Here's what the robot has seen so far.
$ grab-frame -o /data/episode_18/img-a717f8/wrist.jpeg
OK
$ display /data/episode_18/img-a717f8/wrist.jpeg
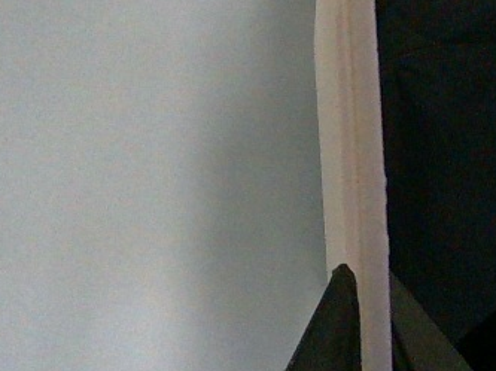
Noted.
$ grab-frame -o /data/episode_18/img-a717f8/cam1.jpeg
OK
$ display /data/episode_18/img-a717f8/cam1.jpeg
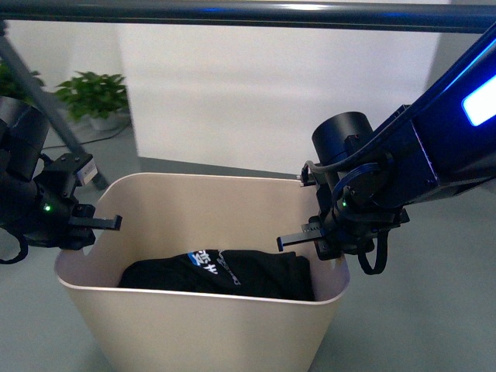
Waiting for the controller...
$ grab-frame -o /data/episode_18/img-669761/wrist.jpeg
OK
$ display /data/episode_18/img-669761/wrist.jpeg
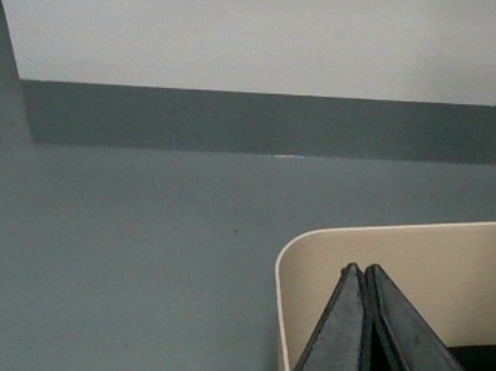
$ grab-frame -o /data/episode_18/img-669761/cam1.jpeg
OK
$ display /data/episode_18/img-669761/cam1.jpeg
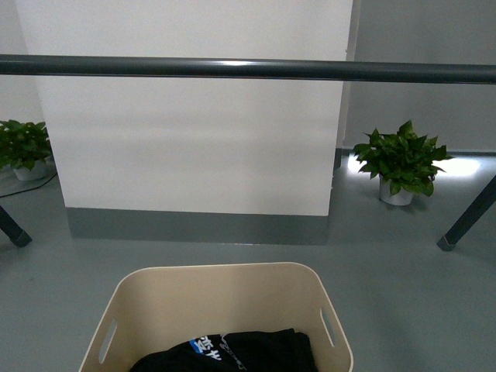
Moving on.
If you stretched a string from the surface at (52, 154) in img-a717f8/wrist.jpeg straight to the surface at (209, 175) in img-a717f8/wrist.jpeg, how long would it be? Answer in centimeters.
10.0 cm
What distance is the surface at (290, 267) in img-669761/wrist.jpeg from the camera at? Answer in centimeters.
49.3 cm
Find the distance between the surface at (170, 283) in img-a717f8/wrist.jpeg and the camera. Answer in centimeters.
36.9 cm
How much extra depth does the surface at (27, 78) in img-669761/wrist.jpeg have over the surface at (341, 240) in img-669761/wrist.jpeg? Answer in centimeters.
47.5 cm
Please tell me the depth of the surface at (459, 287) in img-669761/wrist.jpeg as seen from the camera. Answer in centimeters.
56.6 cm
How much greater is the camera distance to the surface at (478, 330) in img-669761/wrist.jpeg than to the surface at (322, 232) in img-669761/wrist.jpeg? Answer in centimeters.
11.0 cm
